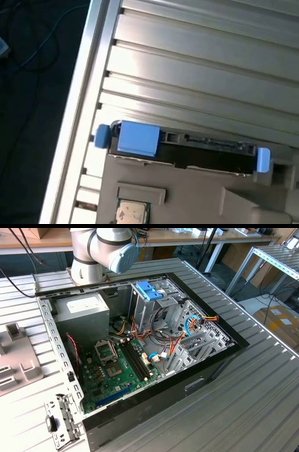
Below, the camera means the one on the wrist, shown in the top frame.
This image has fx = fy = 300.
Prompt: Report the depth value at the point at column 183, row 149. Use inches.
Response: Roughly 8.0 inches.

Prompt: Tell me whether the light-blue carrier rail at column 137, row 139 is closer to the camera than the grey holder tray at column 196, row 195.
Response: Yes

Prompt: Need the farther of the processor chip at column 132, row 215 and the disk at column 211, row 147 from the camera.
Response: My answer is the processor chip.

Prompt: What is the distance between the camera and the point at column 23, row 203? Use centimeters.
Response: Maybe 115.2 centimeters.

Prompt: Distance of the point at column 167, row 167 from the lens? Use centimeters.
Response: Its depth is about 34.6 centimeters.

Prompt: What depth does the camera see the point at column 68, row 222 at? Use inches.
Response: 13.9 inches, roughly.

